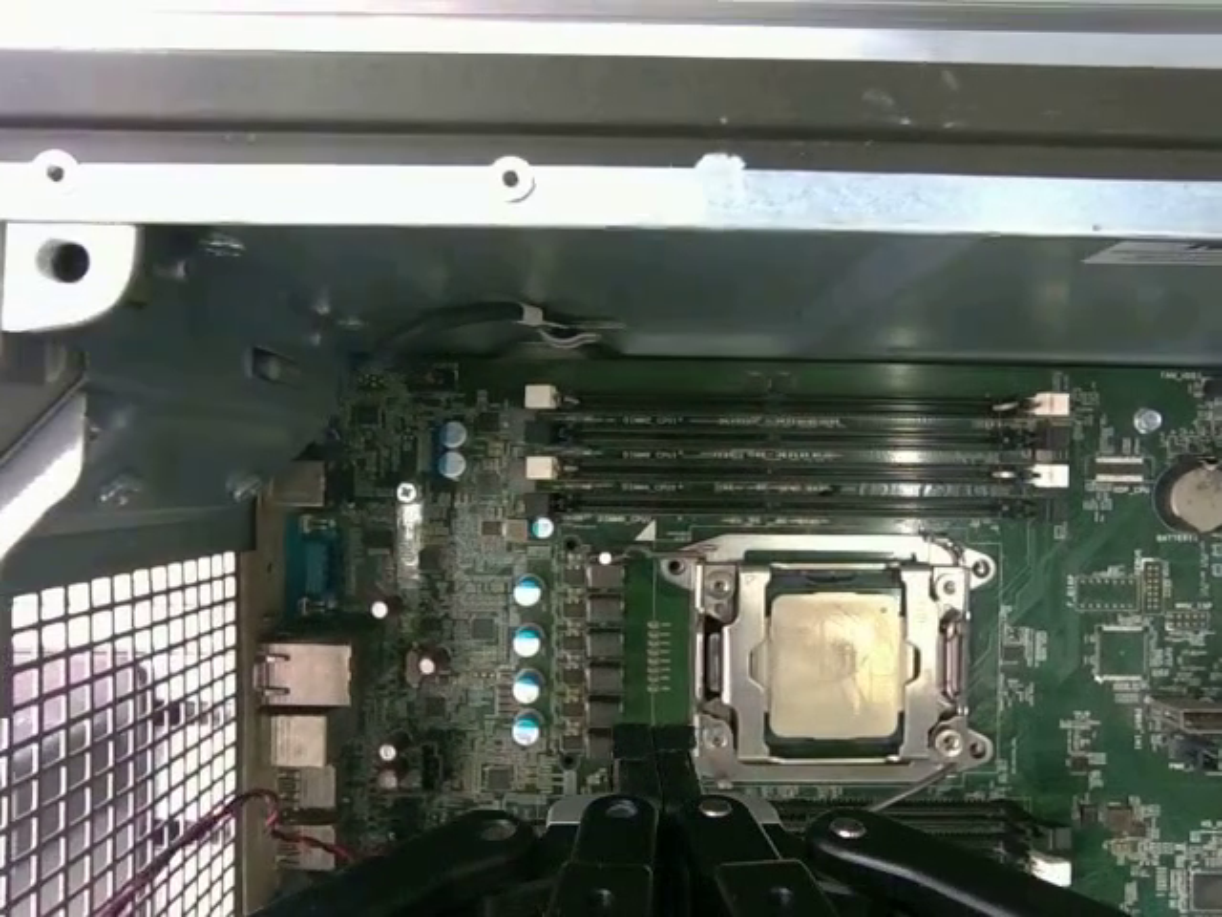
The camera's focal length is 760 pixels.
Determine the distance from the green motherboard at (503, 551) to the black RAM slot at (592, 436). Straight line: 44 millimeters.
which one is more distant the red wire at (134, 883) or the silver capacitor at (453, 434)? The silver capacitor, I'd say.
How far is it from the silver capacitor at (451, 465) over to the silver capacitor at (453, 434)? Estimated: 9 millimeters.
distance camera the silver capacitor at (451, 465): Depth: 223 millimeters.
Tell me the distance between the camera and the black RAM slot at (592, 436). It's 229 millimeters away.
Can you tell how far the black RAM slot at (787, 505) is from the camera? The depth is 230 millimeters.
